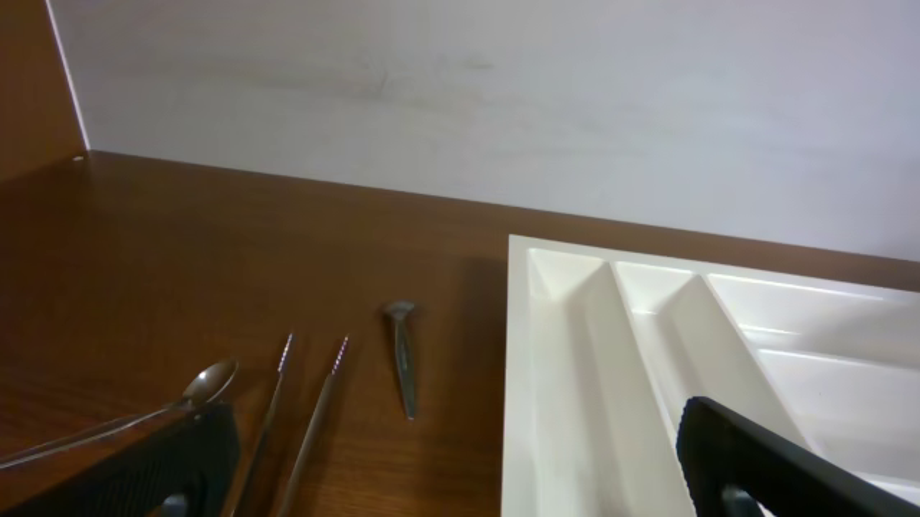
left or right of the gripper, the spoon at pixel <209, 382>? left
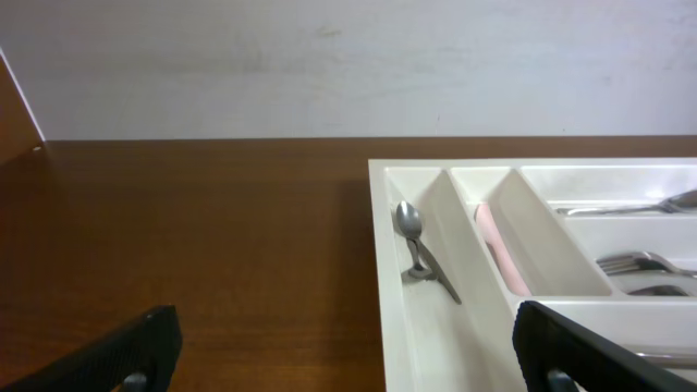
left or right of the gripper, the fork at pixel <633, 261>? right
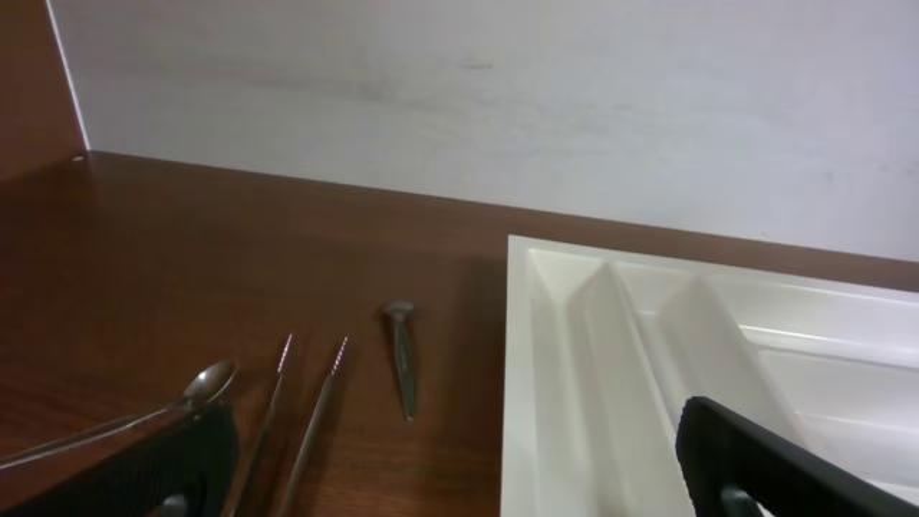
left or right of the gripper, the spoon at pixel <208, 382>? left
